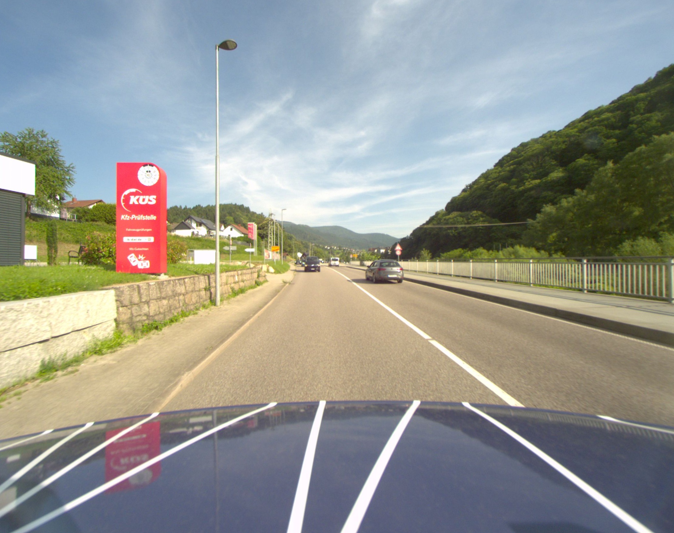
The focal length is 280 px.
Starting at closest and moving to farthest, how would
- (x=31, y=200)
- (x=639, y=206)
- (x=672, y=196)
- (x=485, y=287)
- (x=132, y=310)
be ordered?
(x=132, y=310) < (x=31, y=200) < (x=485, y=287) < (x=672, y=196) < (x=639, y=206)

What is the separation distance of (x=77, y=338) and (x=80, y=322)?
0.76ft

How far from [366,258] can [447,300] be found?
4578 cm

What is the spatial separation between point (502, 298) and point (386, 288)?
5.91 meters

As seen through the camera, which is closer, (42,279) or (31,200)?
(42,279)

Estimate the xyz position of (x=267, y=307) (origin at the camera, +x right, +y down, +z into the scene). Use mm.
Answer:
(-2366, 1371, 9274)

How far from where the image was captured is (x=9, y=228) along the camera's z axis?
756 centimetres

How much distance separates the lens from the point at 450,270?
1967 cm

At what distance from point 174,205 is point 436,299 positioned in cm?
981

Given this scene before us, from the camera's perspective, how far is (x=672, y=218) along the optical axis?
58.2m

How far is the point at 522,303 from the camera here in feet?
28.4

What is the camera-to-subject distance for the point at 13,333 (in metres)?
3.09

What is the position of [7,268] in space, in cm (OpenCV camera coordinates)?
(-947, 5, 752)

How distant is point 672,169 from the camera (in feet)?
180

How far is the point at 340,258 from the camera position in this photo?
58.2m

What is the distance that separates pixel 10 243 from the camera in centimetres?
760

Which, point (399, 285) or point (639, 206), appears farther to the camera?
point (639, 206)

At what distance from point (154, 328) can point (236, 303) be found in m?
4.24

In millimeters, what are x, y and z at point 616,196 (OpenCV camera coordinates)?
(60775, -15289, 63655)

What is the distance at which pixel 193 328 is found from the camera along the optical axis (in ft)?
20.9

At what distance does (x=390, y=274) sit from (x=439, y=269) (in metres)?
7.97

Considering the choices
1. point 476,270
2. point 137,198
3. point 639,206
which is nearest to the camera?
point 137,198

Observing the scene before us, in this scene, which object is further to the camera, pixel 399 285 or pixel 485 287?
pixel 399 285
